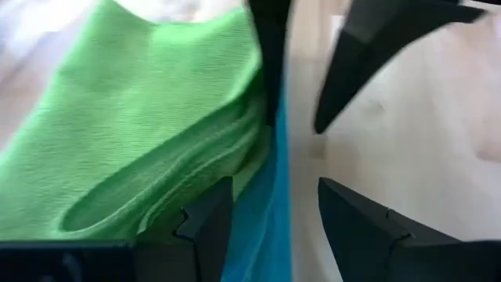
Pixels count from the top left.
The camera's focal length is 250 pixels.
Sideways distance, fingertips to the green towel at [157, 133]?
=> left 2.6 in
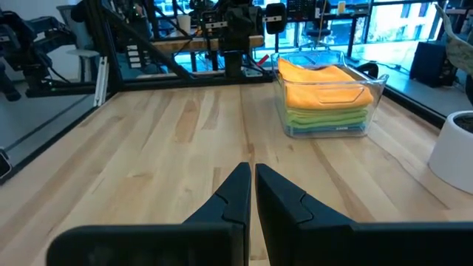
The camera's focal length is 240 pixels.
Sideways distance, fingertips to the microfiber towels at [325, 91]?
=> right 5.9 in
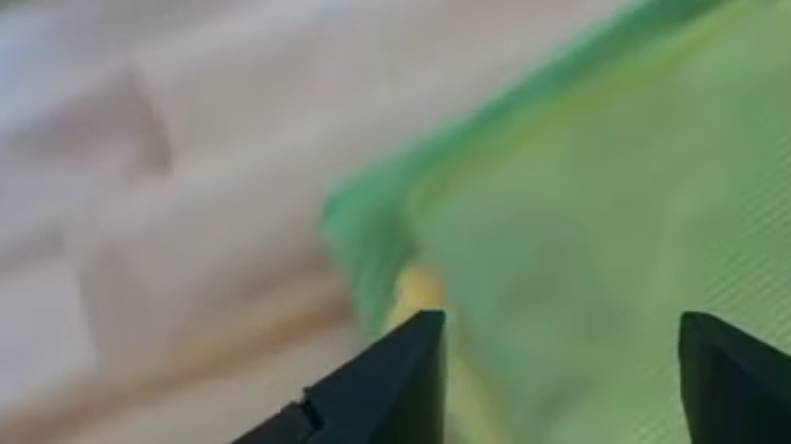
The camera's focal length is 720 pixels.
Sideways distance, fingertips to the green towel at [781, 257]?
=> right 2.0 in
